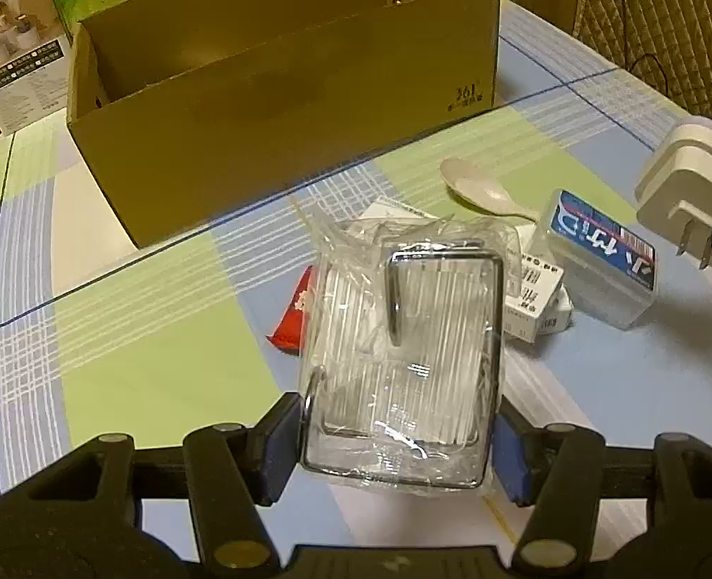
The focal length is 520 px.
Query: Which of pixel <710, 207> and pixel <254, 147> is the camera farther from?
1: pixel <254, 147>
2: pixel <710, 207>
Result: 1
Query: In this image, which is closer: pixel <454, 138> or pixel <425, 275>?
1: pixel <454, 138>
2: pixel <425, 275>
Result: 2
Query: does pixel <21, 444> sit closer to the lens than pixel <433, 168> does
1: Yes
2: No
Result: 1
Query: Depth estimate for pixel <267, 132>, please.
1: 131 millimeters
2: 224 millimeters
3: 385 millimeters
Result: 3
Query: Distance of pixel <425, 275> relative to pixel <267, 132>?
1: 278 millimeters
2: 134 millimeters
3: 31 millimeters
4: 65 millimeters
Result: 1
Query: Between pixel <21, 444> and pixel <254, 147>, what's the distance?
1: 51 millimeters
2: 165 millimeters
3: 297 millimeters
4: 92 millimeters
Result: 3
